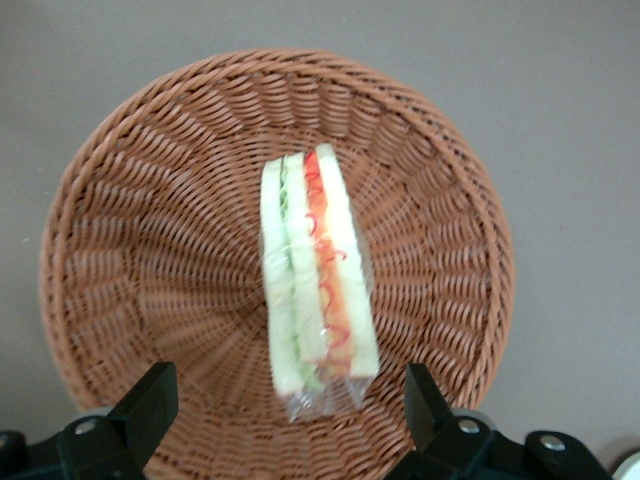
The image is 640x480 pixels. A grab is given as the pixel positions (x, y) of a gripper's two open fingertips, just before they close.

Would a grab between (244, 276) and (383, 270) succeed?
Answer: Yes

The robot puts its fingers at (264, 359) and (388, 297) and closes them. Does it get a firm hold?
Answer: Yes

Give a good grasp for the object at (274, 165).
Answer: [[243, 278], [381, 249]]

